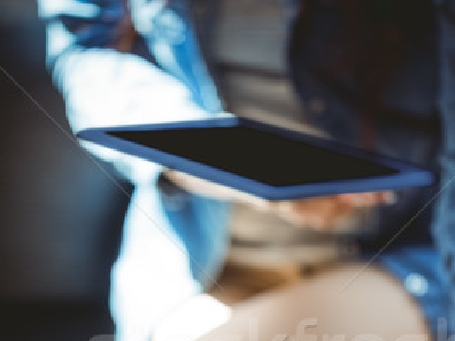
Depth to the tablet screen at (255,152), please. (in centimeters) The depth is 92.7cm.
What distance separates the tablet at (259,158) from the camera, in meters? I'd estimate 0.917m.
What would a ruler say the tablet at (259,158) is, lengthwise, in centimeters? That's around 26.1cm.
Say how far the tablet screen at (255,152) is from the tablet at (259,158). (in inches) My estimate is 0.5in.
